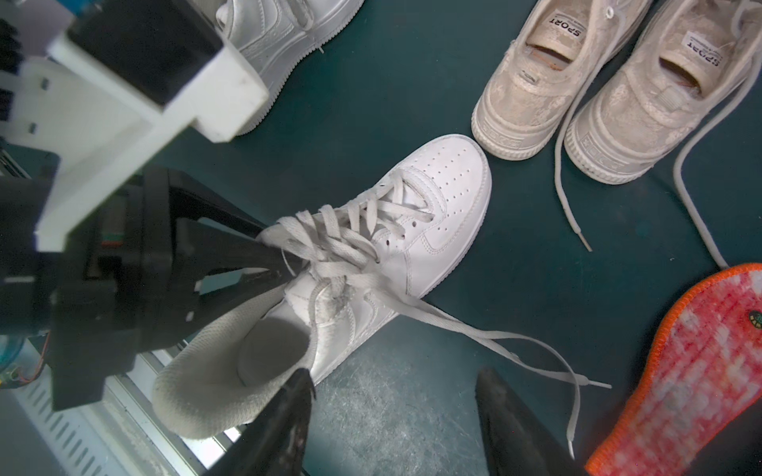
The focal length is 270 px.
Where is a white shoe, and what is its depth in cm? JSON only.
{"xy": [570, 35], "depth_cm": 23.1}
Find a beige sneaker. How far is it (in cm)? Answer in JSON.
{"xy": [689, 63], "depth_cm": 20.9}
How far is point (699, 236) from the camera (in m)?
0.244
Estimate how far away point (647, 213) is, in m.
0.254
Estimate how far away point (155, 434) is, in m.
0.256
